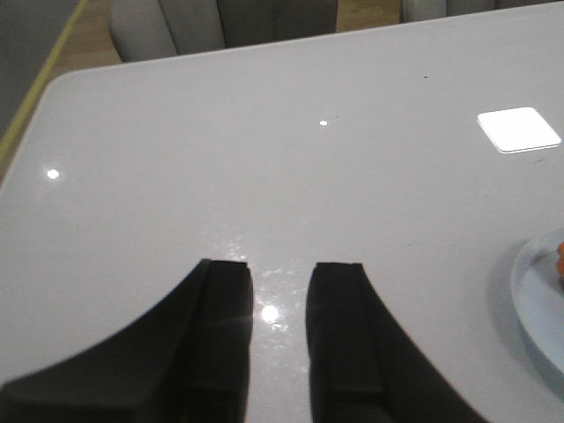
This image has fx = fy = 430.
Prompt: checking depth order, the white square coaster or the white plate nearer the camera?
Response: white plate

